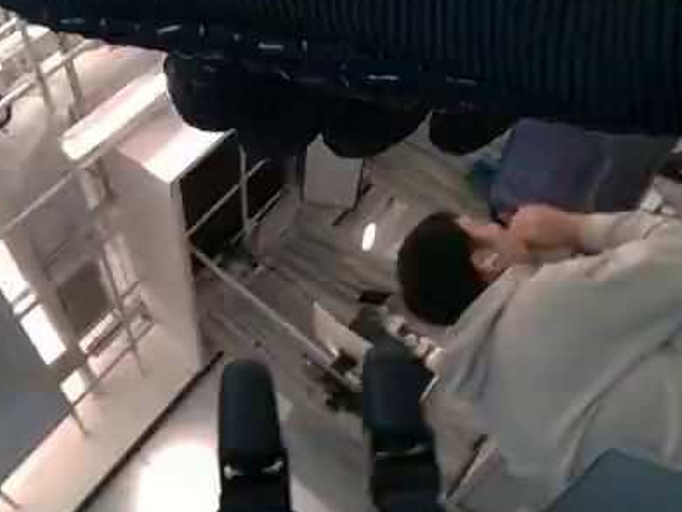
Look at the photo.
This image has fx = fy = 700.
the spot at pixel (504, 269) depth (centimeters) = 124
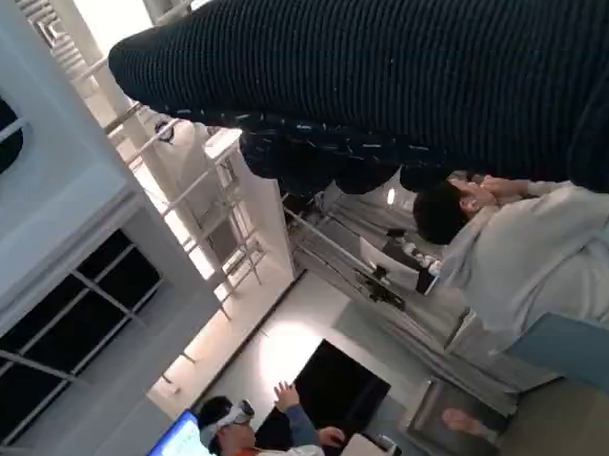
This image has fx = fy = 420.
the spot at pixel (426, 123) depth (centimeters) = 7
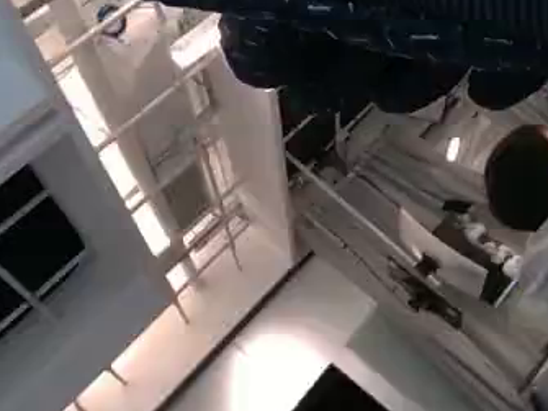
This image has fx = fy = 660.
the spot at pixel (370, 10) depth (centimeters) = 7
